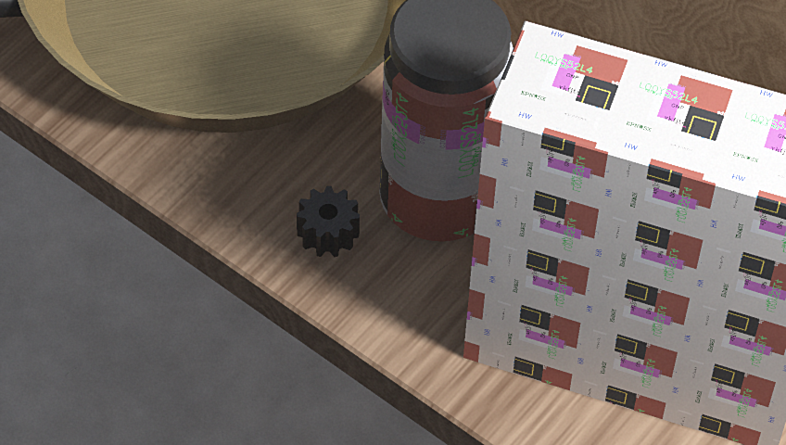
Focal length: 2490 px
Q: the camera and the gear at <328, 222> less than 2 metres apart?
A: yes
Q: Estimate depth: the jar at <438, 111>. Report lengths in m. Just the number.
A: 1.24
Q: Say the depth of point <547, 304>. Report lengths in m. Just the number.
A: 1.24
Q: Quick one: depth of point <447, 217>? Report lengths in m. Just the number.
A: 1.32
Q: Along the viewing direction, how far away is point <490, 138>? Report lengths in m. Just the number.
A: 1.14
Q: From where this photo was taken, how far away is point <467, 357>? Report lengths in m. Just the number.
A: 1.30
